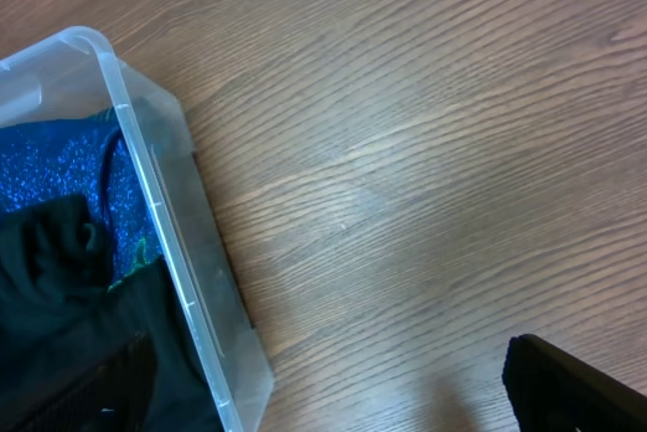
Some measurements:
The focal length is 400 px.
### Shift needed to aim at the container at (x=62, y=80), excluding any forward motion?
Jog 24.3cm left and 2.6cm up.

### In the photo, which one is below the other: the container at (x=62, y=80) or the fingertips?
In the photo, the fingertips are below the container at (x=62, y=80).

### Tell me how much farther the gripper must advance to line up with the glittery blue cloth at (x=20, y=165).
Estimated 25.1cm.

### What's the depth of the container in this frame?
The container sits about 35.9cm away.

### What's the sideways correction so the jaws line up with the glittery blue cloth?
Just about 26.7cm left.

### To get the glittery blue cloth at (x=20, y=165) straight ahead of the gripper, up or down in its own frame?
It's down.

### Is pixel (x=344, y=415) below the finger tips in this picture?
Yes.

